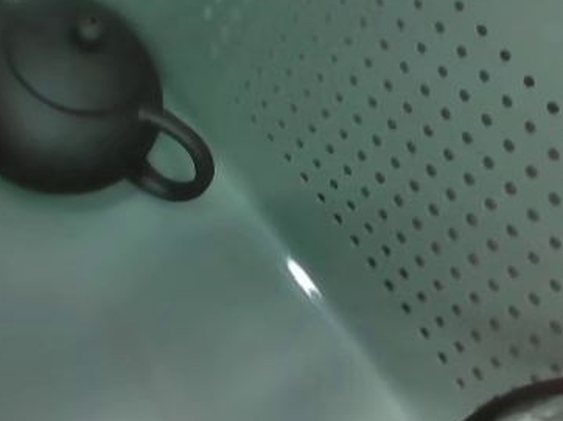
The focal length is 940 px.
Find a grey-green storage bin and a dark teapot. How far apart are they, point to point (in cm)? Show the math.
Grey-green storage bin: at (426, 229), depth ≈ 32.2 cm
Dark teapot: at (53, 80), depth ≈ 32.3 cm
Difference in the image plane ≈ 13.7 cm
Depth difference = 32.3 - 32.2 = 0.1 cm
Distance = √(difference in the image plane² + depth difference²) = √(13.7² + 0.1²) = 13.7 cm
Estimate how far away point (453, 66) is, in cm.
28.9
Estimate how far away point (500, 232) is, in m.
0.301
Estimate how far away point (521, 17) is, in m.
0.267
